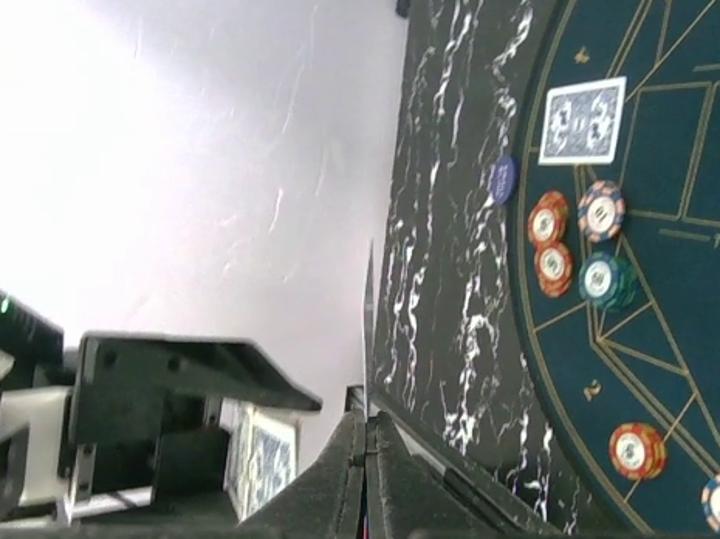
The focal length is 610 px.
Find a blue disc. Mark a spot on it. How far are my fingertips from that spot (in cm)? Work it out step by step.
Where the fingertips would meet: at (367, 423), depth: about 14.9 cm
Blue disc: at (505, 169), depth: about 58.6 cm
Forward = object depth - fingertip depth = 58.6 - 14.9 = 43.7 cm
Right of the fingertips: about 12.9 cm
Down from the fingertips: about -18.7 cm
Total distance = sqrt(forward^2 + right^2 + down^2) = sqrt(43.7^2 + 12.9^2 + (-18.7)^2) = 49.3 cm
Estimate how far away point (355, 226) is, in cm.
87.9
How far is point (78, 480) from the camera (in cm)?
32.6
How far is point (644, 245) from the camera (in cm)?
44.8
